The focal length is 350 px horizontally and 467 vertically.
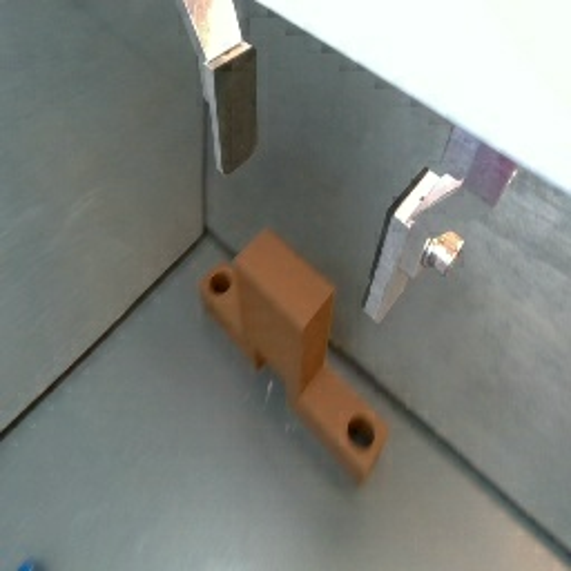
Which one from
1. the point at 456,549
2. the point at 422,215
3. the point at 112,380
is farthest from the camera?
the point at 112,380

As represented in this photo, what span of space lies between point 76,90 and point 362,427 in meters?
0.315

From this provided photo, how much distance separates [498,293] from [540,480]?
98mm

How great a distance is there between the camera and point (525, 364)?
0.783ft

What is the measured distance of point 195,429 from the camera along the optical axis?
275 millimetres

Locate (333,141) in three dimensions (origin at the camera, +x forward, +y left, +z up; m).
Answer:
(0.301, -0.047, 0.095)

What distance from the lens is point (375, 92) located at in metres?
0.282

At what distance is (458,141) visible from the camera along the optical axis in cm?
9.0

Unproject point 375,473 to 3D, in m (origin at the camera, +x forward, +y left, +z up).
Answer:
(0.258, -0.072, -0.104)

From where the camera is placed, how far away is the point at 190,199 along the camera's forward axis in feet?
1.177

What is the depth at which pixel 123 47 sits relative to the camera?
319 millimetres

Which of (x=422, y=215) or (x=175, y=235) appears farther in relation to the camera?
(x=175, y=235)

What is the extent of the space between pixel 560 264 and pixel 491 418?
0.091m

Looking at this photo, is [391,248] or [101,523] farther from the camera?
[101,523]

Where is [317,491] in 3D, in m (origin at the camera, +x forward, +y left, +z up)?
(0.253, -0.028, -0.111)

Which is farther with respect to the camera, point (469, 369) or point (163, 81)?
point (163, 81)

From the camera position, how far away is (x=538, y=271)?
23.5cm

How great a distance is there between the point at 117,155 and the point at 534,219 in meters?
0.336

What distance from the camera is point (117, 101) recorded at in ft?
1.036

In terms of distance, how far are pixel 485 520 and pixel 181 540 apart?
0.212 meters

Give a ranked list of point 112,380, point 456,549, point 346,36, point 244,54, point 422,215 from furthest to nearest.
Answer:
point 112,380
point 456,549
point 244,54
point 422,215
point 346,36

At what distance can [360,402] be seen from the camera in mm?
253

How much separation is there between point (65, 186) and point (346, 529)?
0.987 ft
